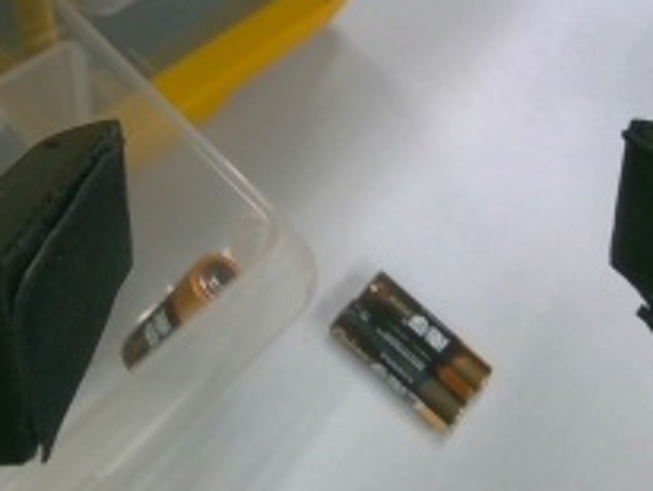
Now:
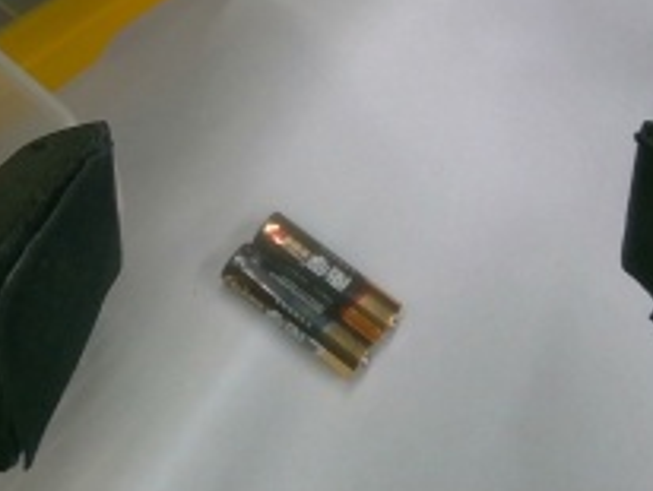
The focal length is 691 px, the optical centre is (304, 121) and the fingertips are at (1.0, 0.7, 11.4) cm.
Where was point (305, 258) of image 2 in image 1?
[407, 317]
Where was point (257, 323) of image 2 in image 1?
[362, 374]
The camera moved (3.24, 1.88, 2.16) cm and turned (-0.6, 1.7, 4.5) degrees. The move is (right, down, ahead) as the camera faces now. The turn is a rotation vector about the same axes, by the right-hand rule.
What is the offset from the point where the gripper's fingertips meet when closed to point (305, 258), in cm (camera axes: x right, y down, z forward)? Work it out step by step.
In image 1: (407, 317)
Lens distortion: small
Without the rotation = (407, 317) rotated by (0.6, -1.7, -4.5) degrees = (401, 301)
Shift in x = 401 - 305 = 96 px
Pixels from centre = 401 - 304 = 97 px
Depth = (focal length * move right - pixels from centre * move ahead) / shift = (691 * 3.24 - 97 * 2.16) / 96 = (2238.84 - 209.52) / 96 = 2029.32 / 96 = 21.1 cm
Right of the camera = (x - centre x) * depth / focal length = (305 - 304) * 21.1 / 691 = 0.0 cm
Down from the camera = (y - centre y) * depth / focal length = (258 - 121) * 21.1 / 691 = 4.2 cm
Offset = (right, down, depth) - fingertips = (0.0, 4.2, 21.1) - (1.0, 0.7, 11.4) = (-1.0, 3.5, 9.7) cm
Is that point where the fingertips would close? no
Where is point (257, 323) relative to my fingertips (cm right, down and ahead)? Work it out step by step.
In image 1: (362, 374)
Lens distortion: small
Without the rotation = (362, 374) rotated by (0.6, -1.7, -4.5) degrees = (360, 361)
Shift in x = 360 - 257 = 103 px
Pixels from centre = 360 - 304 = 56 px
Depth = (focal length * move right - pixels from centre * move ahead) / shift = (691 * 3.24 - 56 * 2.16) / 103 = (2238.84 - 120.96) / 103 = 2117.88 / 103 = 20.6 cm
Right of the camera = (x - centre x) * depth / focal length = (257 - 304) * 20.6 / 691 = -1.4 cm
Down from the camera = (y - centre y) * depth / focal length = (323 - 121) * 20.6 / 691 = 6.0 cm
Offset = (right, down, depth) - fingertips = (-1.4, 6.0, 20.6) - (1.0, 0.7, 11.4) = (-2.4, 5.3, 9.2) cm
Is that point where the fingertips would close? no
